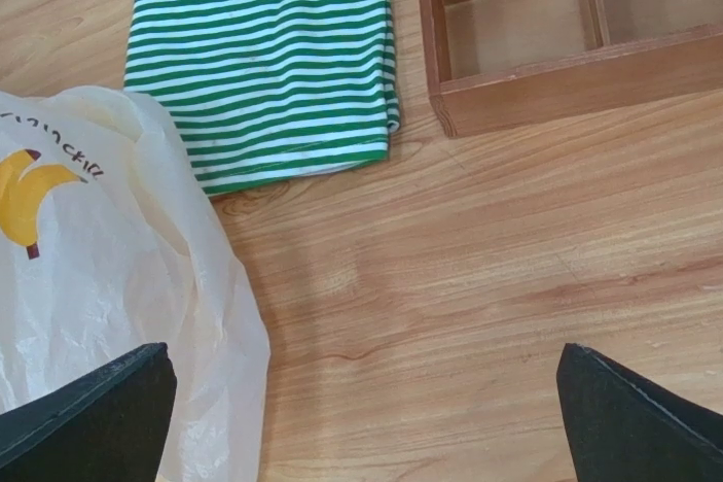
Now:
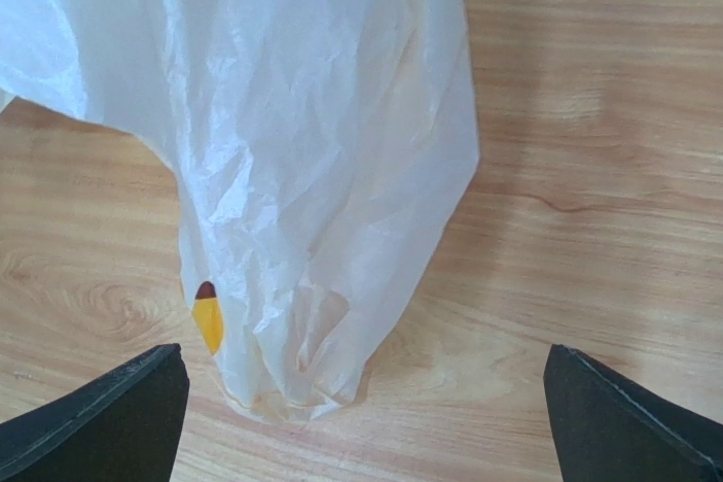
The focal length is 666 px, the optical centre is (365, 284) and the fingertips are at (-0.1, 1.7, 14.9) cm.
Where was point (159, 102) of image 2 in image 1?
out of view
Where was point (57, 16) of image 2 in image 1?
out of view
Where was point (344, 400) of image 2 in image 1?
out of view
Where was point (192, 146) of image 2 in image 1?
[17, 405]
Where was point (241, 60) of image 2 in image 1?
[39, 336]
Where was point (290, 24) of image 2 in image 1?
[69, 301]
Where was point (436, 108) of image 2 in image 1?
[221, 318]
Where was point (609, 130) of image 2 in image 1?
[368, 288]
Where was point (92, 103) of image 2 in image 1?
out of view
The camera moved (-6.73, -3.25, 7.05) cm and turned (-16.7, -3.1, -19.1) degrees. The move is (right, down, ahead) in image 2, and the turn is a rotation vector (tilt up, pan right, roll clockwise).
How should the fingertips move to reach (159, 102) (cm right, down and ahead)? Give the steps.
Match in image 1: out of view, so can't triangulate
Depth ≈ 18.1 cm
Right of the camera = (x − centre x) × depth ÷ focal length = (159 − 365) × 18.1 ÷ 666 = -5.6 cm
Down from the camera = (y − centre y) × depth ÷ focal length = (102 − 284) × 18.1 ÷ 666 = -4.9 cm
Offset = (right, down, depth) − fingertips = (-5.6, -4.9, 18.1) − (-0.1, 1.7, 14.9) = (-5.5, -6.6, 3.2) cm
Would the fingertips close on that exact spot? no
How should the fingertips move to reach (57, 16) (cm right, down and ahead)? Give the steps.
Match in image 1: out of view, so can't triangulate
Depth ≈ 16.2 cm
Right of the camera = (x − centre x) × depth ÷ focal length = (57 − 365) × 16.2 ÷ 666 = -7.5 cm
Down from the camera = (y − centre y) × depth ÷ focal length = (16 − 284) × 16.2 ÷ 666 = -6.5 cm
Offset = (right, down, depth) − fingertips = (-7.5, -6.5, 16.2) − (-0.1, 1.7, 14.9) = (-7.4, -8.2, 1.3) cm
Would the fingertips close on that exact spot? no
